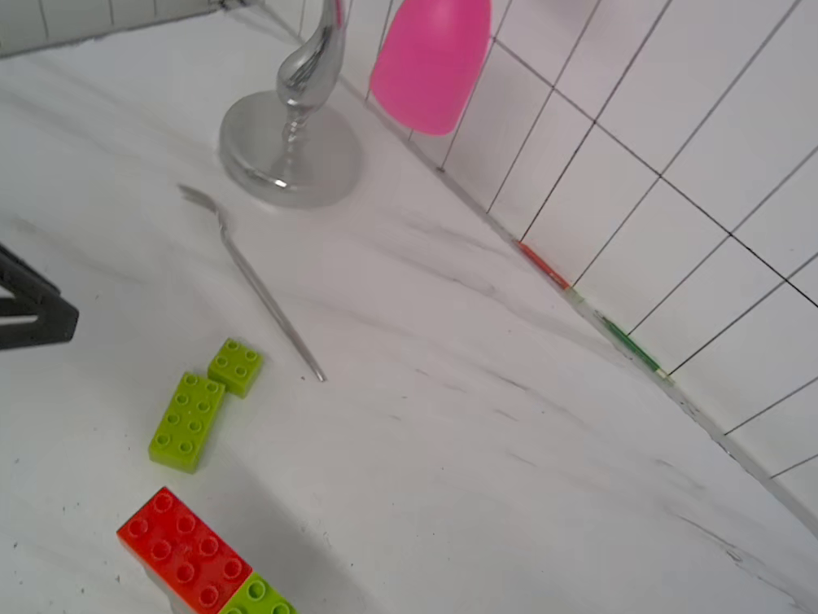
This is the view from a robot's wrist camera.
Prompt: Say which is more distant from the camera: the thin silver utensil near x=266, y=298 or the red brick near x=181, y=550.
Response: The thin silver utensil.

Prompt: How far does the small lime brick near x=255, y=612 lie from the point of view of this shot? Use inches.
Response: 10.7 inches.

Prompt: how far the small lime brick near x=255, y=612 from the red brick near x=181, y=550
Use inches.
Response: 1.9 inches.

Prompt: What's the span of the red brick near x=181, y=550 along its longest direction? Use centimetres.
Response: 6.3 centimetres.

